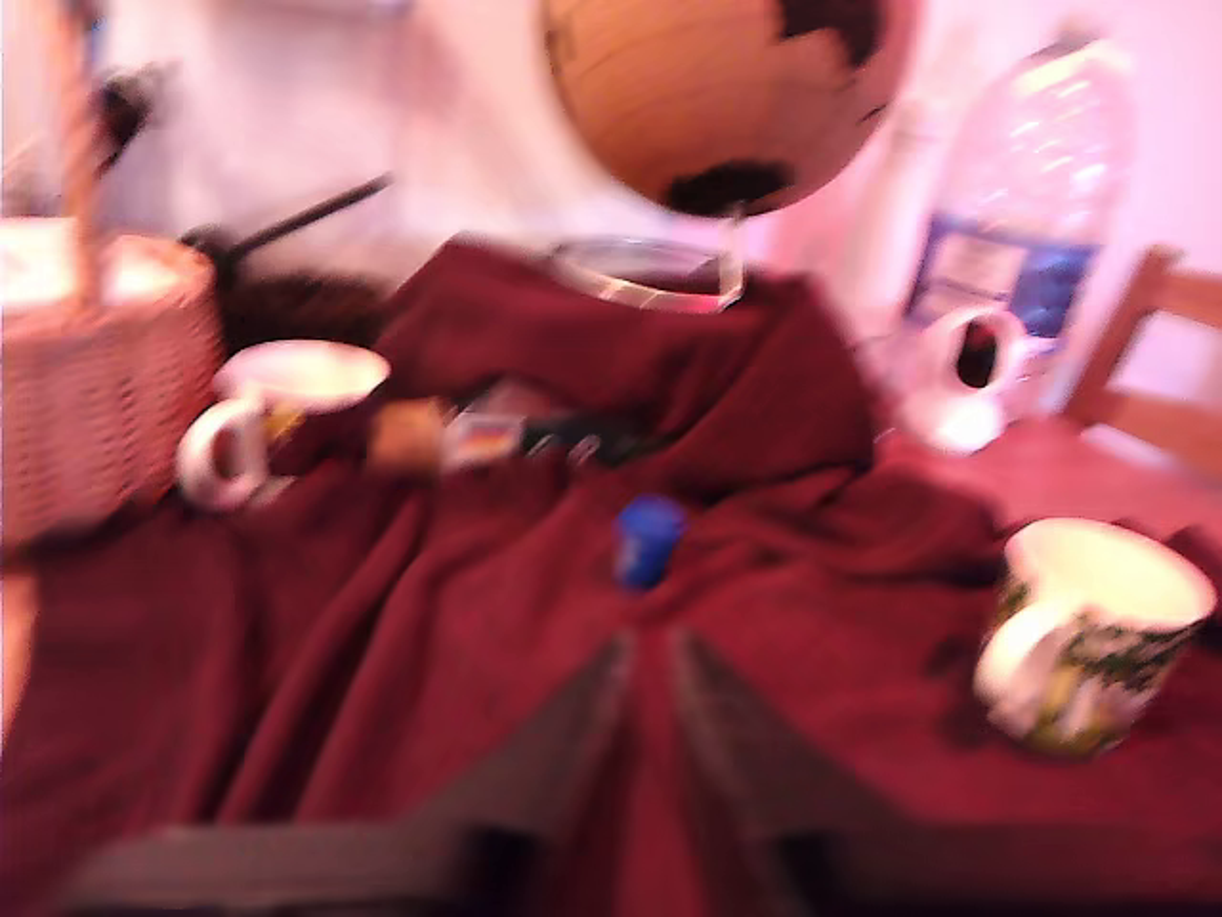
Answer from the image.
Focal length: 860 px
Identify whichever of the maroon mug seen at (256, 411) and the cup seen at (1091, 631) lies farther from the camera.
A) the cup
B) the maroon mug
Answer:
B
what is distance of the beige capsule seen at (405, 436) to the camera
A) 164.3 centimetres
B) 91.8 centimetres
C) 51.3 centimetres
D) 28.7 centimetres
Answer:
C
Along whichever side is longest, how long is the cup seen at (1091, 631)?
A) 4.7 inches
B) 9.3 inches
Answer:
A
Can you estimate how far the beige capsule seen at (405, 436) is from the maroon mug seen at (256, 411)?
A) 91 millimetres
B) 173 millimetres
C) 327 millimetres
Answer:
A
